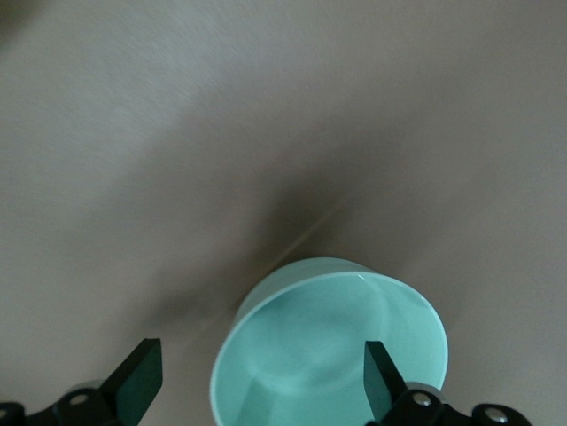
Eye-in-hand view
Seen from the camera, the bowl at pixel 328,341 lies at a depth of 21.4 centimetres.
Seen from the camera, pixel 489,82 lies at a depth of 18.3 centimetres.
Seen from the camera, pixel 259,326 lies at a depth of 20.1 centimetres.
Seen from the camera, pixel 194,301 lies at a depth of 19.0 centimetres.
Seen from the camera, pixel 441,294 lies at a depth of 21.7 centimetres.
